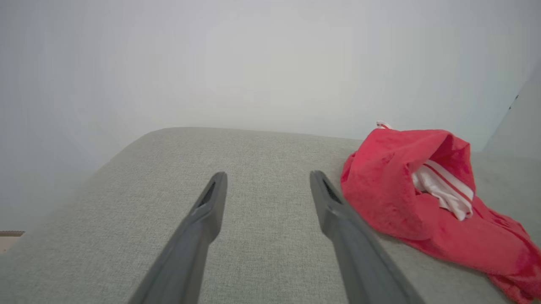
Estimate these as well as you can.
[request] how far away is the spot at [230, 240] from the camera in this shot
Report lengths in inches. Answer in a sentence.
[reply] From the viewpoint of this photo, the spot at [230, 240] is 9.3 in away.
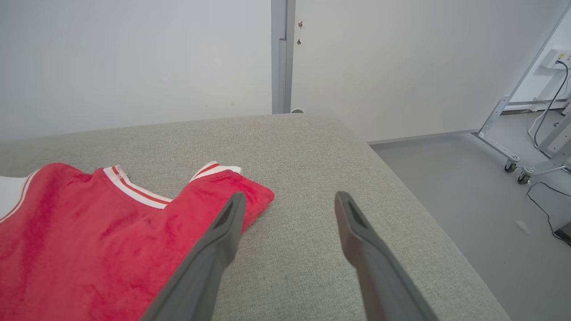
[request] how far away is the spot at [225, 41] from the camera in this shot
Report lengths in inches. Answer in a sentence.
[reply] From the viewpoint of this photo, the spot at [225, 41] is 18.4 in away.
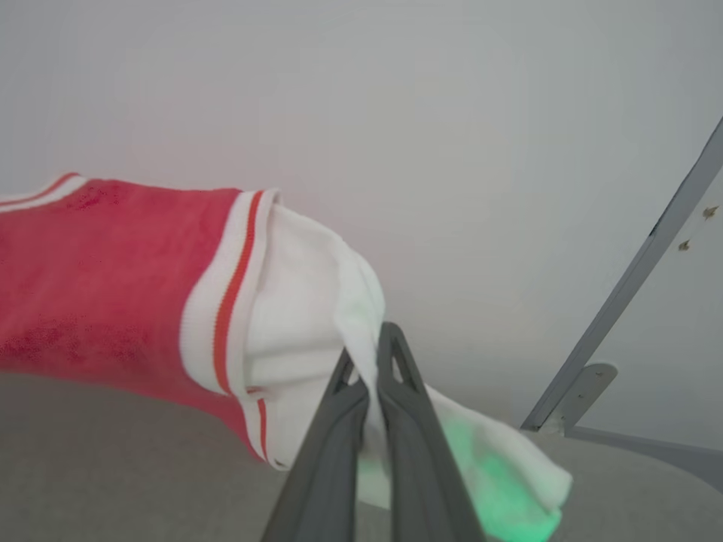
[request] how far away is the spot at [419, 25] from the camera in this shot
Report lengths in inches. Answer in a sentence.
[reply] From the viewpoint of this photo, the spot at [419, 25] is 8.6 in away.
